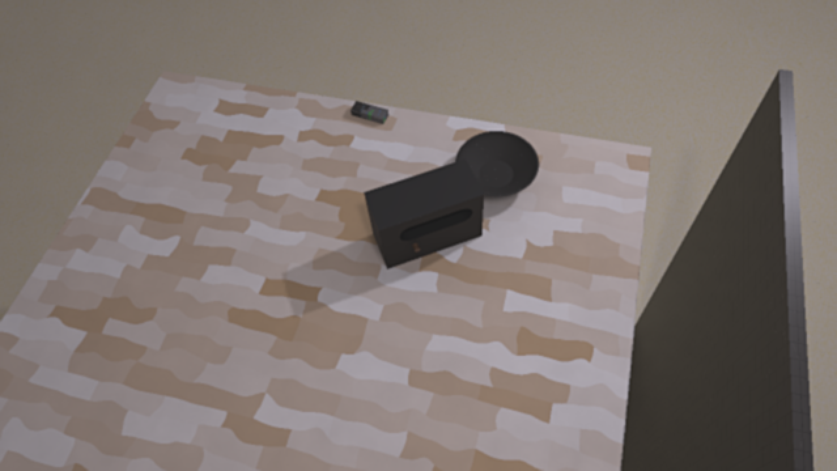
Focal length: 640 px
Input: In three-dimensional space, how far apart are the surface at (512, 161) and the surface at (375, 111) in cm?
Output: 29.5 cm
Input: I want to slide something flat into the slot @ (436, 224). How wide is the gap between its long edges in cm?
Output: 3.9 cm
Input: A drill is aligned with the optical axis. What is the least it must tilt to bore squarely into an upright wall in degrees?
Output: 58 degrees
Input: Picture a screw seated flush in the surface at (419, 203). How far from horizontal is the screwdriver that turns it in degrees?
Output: 90 degrees
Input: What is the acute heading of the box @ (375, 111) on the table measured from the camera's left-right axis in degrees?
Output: 23 degrees
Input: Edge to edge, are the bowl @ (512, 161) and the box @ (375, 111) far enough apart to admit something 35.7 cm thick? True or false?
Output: false
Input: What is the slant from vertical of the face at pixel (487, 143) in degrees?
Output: 49 degrees
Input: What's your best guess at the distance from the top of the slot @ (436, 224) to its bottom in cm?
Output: 1.9 cm
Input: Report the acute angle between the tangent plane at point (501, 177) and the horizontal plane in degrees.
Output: 1 degree
